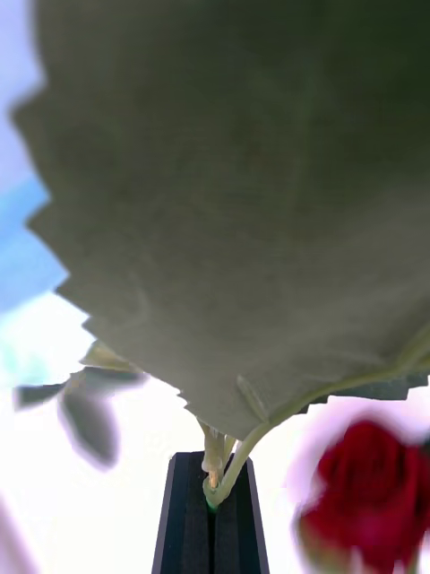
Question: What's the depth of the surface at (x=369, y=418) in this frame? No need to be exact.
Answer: 260 mm.

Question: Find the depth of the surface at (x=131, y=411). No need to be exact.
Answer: 269 mm.

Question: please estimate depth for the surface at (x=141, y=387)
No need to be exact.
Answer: 268 mm.

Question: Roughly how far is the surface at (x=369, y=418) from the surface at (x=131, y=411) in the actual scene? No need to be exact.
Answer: 180 mm.

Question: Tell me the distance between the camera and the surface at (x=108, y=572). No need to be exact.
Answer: 278 mm.

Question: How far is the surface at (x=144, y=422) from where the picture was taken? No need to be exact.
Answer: 269 mm.

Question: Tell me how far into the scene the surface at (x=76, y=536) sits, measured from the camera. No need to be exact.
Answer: 278 mm.

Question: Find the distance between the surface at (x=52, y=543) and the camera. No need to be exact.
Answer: 279 mm.

